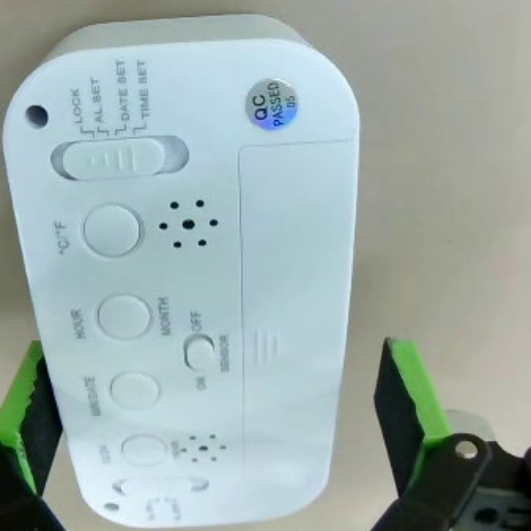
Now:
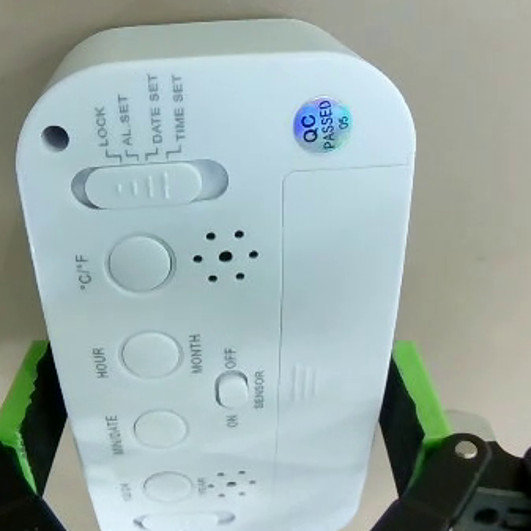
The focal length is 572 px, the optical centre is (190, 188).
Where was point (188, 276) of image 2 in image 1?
[155, 242]
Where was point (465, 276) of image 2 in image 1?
[437, 260]
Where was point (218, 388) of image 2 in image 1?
[186, 350]
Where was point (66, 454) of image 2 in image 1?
hidden
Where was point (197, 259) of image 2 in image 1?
[163, 226]
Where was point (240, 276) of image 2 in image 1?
[202, 243]
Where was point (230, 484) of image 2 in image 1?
[202, 448]
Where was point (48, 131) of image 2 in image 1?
[30, 110]
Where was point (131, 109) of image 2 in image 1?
[102, 90]
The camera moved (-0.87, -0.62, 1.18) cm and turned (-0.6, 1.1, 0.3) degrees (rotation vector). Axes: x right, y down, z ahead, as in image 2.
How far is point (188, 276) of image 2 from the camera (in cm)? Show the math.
Match in image 1: (155, 242)
Lens distortion: small
Corrected for the turn = (155, 242) rotated by (0.6, -1.1, -0.3) degrees = (144, 236)
Shift in x = 144 - 188 = -44 px
Pixels from centre = 144 - 190 = -46 px
Depth = (focal length * move right - pixels from centre * move ahead) / shift = (572 * (-0.87) - (-46) * 1.18) / (-44) = (-497.64 - (-54.28)) / (-44) = -443.36 / (-44) = 10.1 cm
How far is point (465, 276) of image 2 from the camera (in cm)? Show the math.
Match in image 1: (437, 260)
Lens distortion: too large to triangulate
Estimated depth ≈ 16.1 cm
